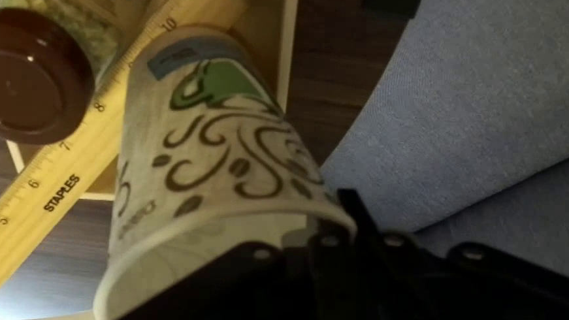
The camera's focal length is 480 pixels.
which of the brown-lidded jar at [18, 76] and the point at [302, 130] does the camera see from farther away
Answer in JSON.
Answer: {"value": "point at [302, 130]"}
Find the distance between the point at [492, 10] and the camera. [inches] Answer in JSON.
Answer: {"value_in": 35.6}
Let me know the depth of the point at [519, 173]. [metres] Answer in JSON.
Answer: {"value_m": 1.134}
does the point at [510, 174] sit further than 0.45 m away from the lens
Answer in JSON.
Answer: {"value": true}
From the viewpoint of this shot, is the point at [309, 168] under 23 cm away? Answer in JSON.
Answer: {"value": true}
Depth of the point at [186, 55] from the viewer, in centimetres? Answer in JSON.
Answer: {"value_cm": 19.2}
